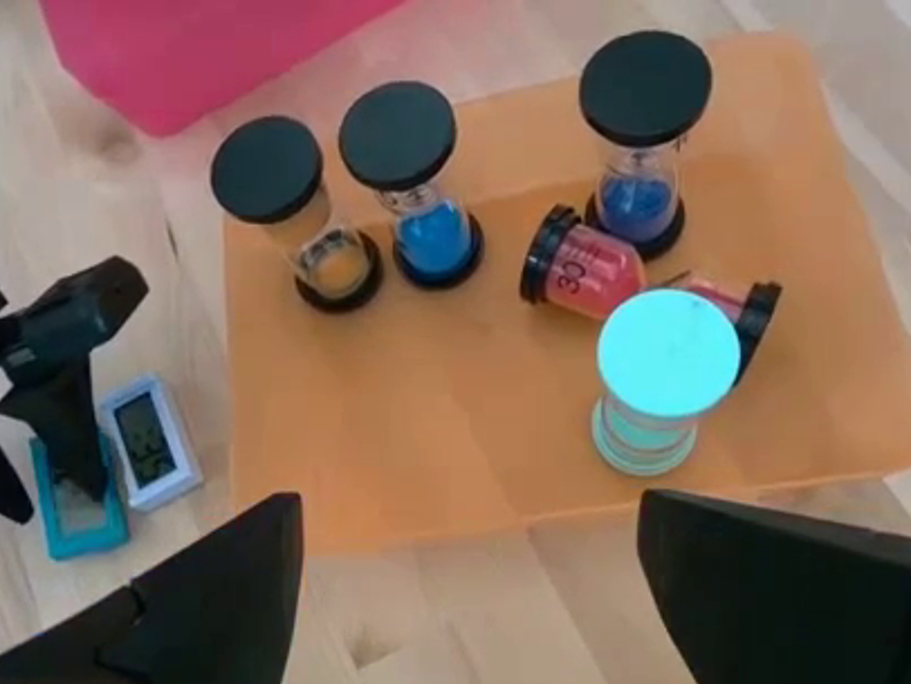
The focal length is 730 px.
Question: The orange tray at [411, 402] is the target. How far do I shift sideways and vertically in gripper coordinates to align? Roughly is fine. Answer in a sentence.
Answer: The gripper should go 0.01 meters to the left and 0.07 meters down.

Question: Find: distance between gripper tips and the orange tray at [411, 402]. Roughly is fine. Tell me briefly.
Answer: Looks like 0.24 meters.

